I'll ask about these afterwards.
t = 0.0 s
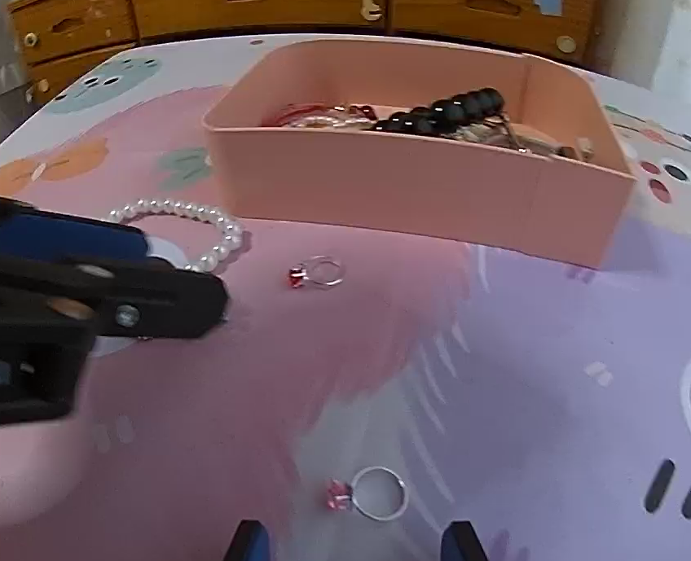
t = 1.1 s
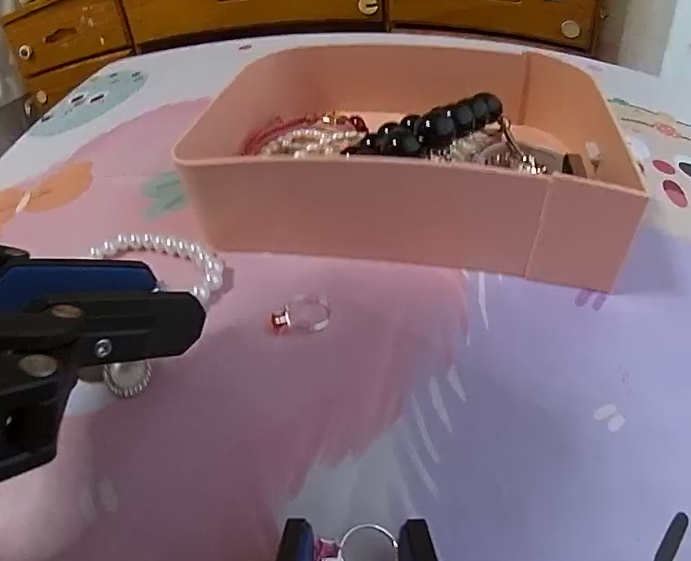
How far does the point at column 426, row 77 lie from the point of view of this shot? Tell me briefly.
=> It's roughly 25.9 cm from the lens.
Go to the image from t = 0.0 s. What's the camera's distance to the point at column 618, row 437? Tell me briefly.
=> I'd say 14.1 cm.
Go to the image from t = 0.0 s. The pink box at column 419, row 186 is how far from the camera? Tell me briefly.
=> Depth: 19.4 cm.
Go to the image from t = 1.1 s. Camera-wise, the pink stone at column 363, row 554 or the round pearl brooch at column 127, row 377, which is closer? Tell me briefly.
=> I'd say the pink stone.
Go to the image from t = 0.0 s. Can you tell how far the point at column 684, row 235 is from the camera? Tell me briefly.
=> Around 22.1 cm.
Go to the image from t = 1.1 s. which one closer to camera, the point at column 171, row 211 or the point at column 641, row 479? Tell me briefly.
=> The point at column 641, row 479, it seems.
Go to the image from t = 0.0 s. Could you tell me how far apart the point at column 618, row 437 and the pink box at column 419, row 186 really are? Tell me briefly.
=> My estimate is 11.8 cm.
